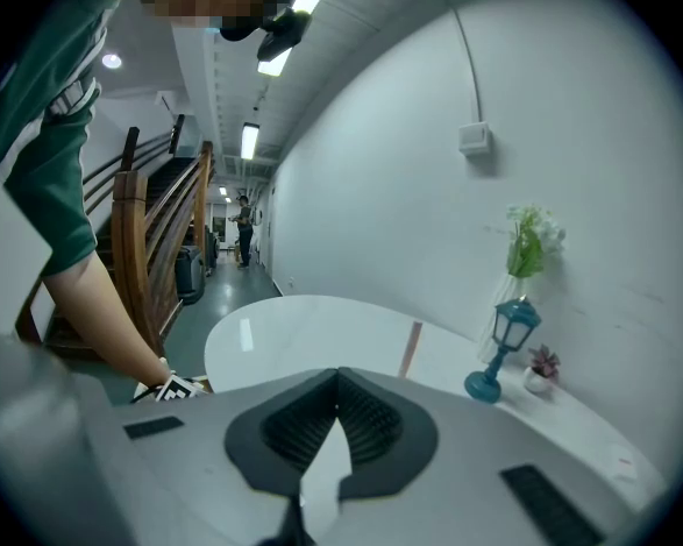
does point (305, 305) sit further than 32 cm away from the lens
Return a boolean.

True

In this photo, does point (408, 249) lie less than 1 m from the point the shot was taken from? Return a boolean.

True

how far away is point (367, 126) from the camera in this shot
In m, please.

0.82

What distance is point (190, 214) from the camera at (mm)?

1975

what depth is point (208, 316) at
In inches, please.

67

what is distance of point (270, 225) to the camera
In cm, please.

333

